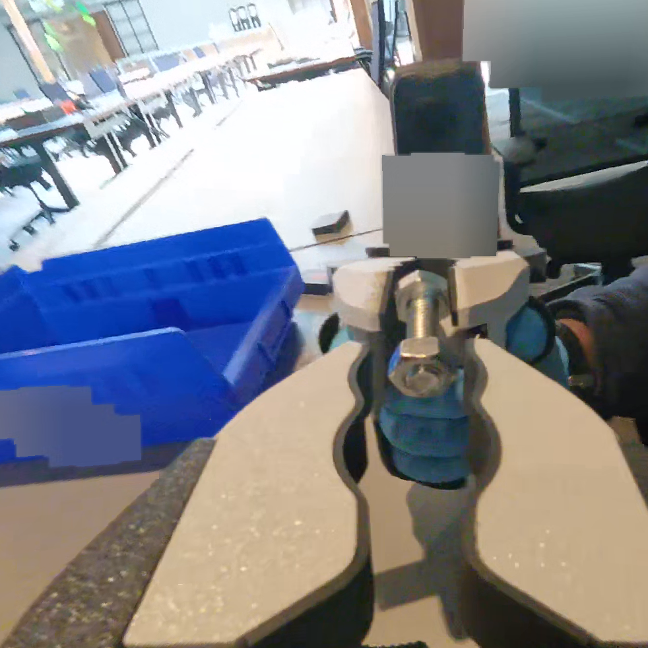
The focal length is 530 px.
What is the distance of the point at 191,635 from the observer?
62 mm

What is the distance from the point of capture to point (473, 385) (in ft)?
0.377

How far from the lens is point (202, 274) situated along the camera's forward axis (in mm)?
573

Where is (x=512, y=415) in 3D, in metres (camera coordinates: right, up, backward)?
(0.035, -0.017, -0.092)

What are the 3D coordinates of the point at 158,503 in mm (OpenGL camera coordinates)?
(-24, -28, -83)

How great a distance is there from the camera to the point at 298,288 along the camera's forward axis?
21.18 inches

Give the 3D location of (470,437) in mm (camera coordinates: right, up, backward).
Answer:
(28, -22, -98)

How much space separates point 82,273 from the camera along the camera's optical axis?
60.3cm

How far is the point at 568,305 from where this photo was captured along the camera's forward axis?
320 millimetres

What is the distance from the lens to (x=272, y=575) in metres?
0.068

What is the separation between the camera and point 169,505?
3.24 inches

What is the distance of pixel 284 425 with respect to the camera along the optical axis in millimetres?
97
